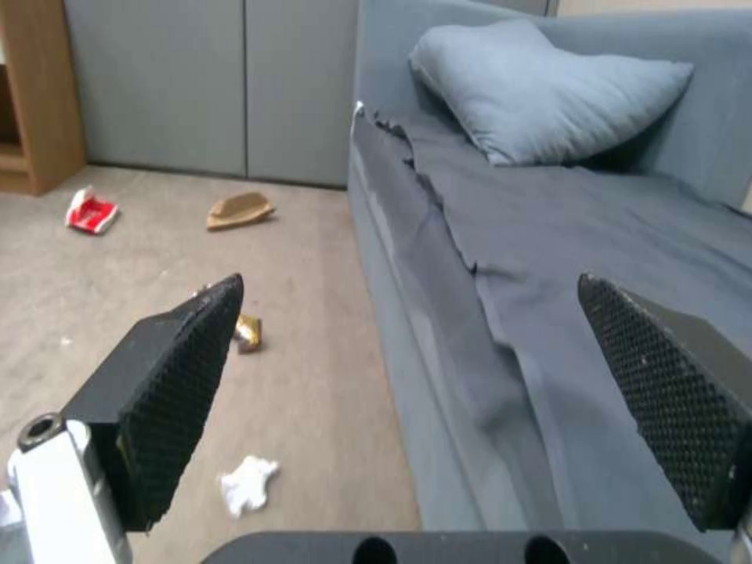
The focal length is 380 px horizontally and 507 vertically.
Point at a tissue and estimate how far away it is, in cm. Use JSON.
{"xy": [248, 482], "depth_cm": 52.5}
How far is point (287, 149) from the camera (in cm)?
149.9
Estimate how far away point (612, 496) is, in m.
0.20
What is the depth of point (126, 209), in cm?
117.0
